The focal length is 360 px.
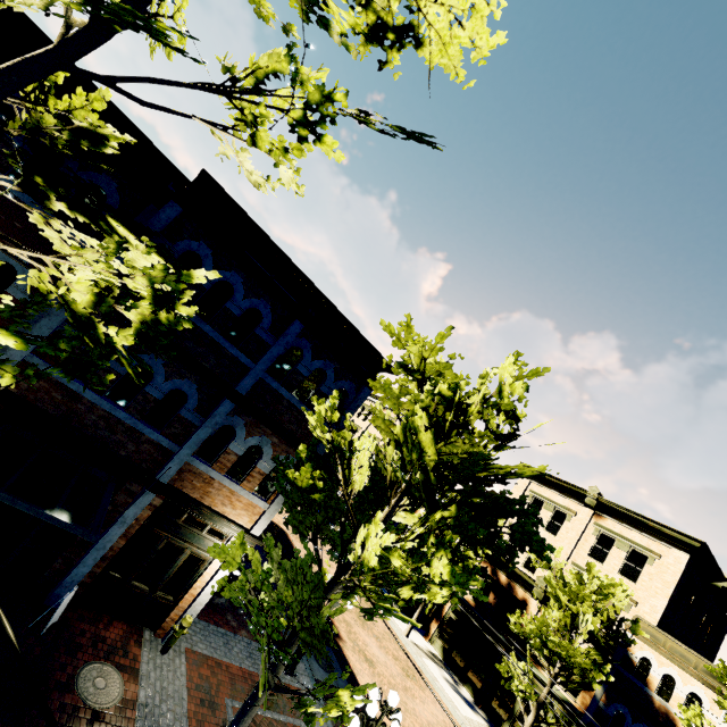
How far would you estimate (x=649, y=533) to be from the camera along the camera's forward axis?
869 inches

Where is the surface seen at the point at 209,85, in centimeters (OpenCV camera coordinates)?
(-232, -418, 547)

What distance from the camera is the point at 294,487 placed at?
7.94 meters

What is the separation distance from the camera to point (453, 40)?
7211 mm

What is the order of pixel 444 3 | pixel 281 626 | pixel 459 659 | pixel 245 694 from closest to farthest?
pixel 281 626
pixel 444 3
pixel 245 694
pixel 459 659

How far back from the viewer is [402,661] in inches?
794

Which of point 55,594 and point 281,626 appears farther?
point 55,594

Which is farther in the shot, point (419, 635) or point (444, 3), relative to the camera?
point (419, 635)

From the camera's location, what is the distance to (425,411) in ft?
23.2

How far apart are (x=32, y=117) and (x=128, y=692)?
11.4 metres

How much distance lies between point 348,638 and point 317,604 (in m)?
14.4

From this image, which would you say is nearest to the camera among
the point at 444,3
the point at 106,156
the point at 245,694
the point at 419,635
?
the point at 444,3

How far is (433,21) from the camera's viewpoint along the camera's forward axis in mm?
6977

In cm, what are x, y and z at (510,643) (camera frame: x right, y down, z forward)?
(909, 1731, 2247)

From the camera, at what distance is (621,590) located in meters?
17.8

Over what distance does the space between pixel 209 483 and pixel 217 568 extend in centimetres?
252

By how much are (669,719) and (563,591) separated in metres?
6.49

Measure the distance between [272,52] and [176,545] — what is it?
10955 mm

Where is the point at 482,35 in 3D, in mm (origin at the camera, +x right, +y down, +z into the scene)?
(2301, -6353, 7047)

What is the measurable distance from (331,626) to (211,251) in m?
18.0

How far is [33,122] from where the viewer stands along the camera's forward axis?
618 centimetres

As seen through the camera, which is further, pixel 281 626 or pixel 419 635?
pixel 419 635

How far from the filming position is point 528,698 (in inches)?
665
